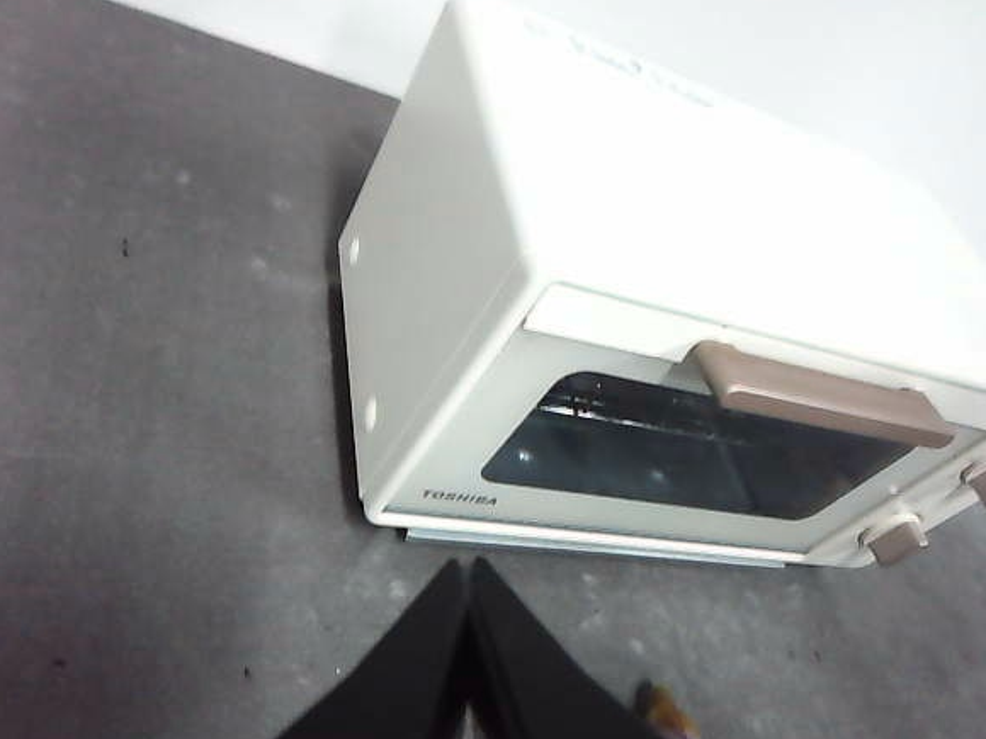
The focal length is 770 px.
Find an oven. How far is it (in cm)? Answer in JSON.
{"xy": [626, 257], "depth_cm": 27.9}
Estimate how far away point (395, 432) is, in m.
0.354
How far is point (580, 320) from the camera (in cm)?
28.1
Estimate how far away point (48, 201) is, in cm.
45.6
